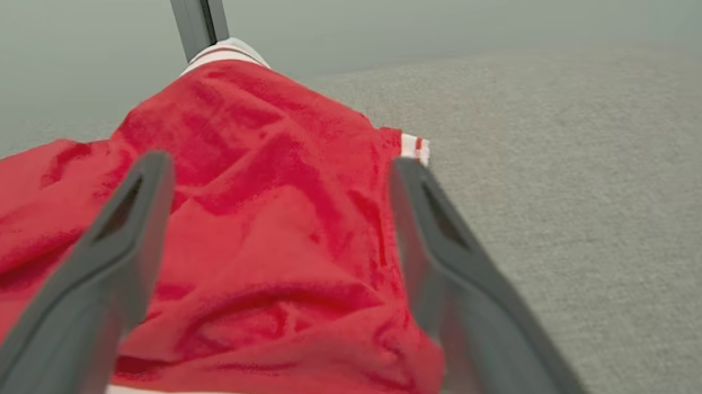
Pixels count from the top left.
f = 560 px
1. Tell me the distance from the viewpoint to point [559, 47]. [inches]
17.8 in
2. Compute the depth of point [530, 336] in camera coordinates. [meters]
0.075 m
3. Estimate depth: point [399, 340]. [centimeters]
19.0 cm
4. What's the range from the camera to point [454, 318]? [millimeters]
81 mm
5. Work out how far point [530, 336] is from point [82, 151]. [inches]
12.7 in
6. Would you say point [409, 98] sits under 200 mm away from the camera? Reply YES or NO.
NO
